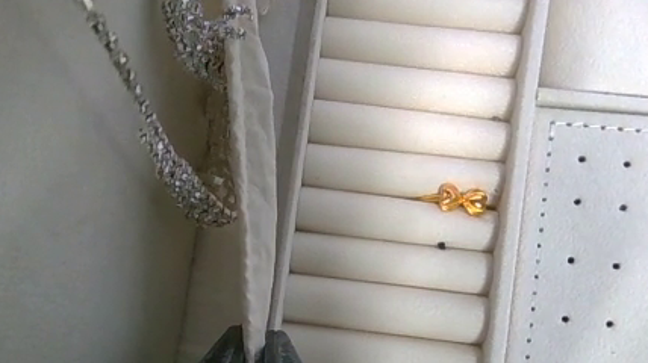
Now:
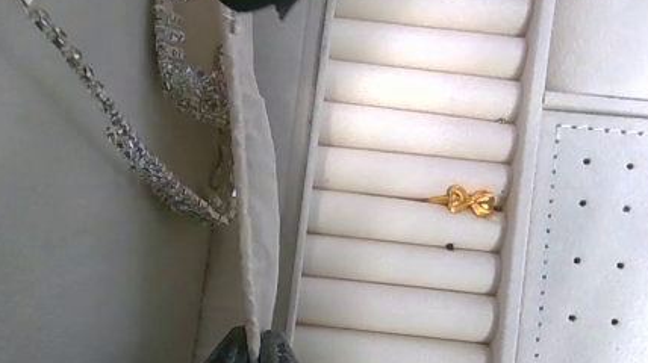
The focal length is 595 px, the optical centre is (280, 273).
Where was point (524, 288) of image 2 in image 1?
[515, 287]
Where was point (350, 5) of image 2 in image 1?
[341, 3]
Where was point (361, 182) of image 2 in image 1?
[350, 179]
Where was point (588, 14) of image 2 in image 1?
[584, 11]
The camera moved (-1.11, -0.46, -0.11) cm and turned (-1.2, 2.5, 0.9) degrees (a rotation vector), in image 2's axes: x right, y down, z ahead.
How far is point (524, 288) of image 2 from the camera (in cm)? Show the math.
Match in image 1: (515, 287)
Lens distortion: small
Corrected for the turn = (515, 287) rotated by (1.2, -2.5, -0.9) degrees = (486, 271)
Disparity in x = 486 - 524 = -38 px
Pixels from centre = 486 - 280 = 206 px
Depth = (focal length × move right - pixels from centre × move ahead) / disparity = (595 × (-1.11) - 206 × (-0.11)) / (-38) = (-660.45 - (-22.66)) / (-38) = -637.79 / (-38) = 16.8 cm
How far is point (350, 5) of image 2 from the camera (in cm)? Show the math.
Match in image 1: (341, 3)
Lens distortion: small
Corrected for the turn = (341, 3) rotated by (1.2, -2.5, -0.9) degrees = (311, -12)
Disparity in x = 311 - 350 = -39 px
Pixels from centre = 311 - 280 = 31 px
Depth = (focal length × move right - pixels from centre × move ahead) / disparity = (595 × (-1.11) - 31 × (-0.11)) / (-39) = (-660.45 - (-3.41)) / (-39) = -657.04 / (-39) = 16.8 cm
